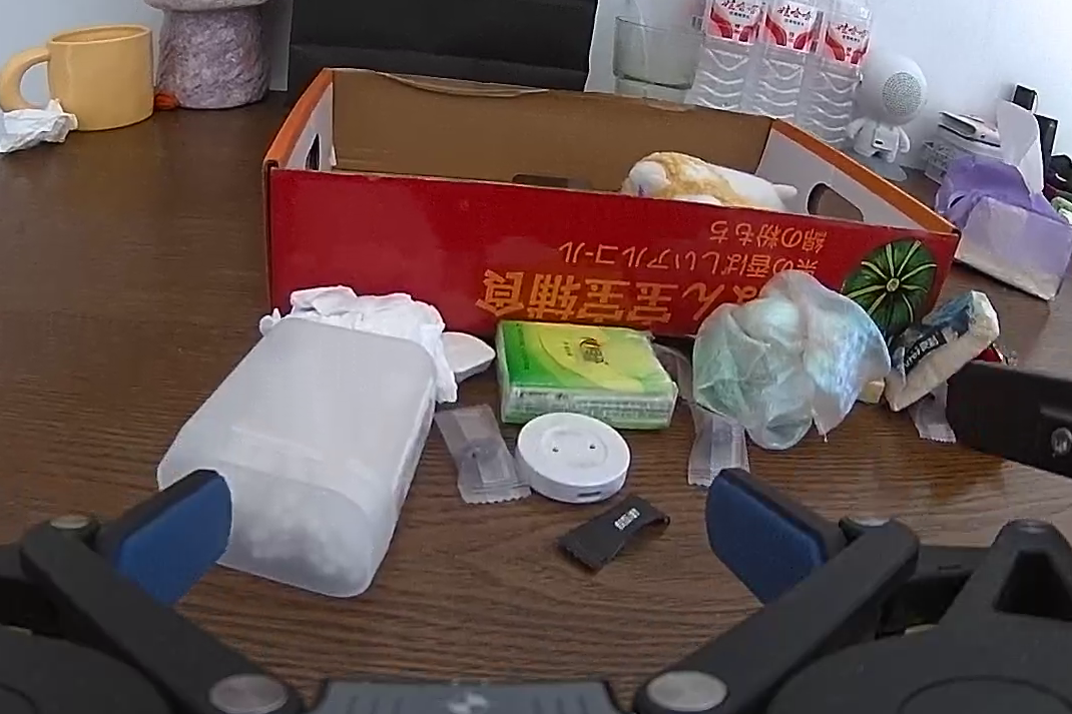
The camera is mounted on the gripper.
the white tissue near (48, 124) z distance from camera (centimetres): 50.5
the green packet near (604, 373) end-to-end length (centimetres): 6.9
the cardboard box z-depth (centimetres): 28.8
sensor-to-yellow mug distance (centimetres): 54.1
